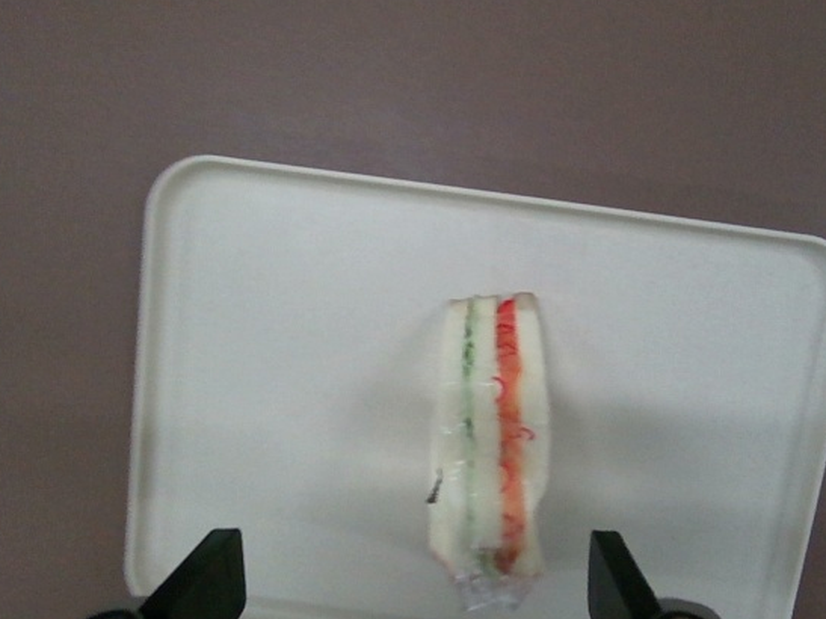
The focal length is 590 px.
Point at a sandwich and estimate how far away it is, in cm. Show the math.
Pixel: (491, 434)
Endpoints: (480, 608), (498, 296)
Apparent span = √((498 - 480)² + (608 - 296)²) = 313 px
Real span ≈ 15.2 cm
Distance = focal length × real span / apparent span = 590 × 15.2 / 313 = 28.7 cm
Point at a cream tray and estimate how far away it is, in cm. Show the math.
Pixel: (278, 326)
Endpoints: (134, 382), (822, 476)
Apparent span = √((822 - 134)² + (476 - 382)²) = 694 px
Real span ≈ 38.5 cm
Distance = focal length × real span / apparent span = 590 × 38.5 / 694 = 32.7 cm
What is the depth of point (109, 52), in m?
0.307
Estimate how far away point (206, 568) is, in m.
0.127
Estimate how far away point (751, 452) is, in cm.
32.2
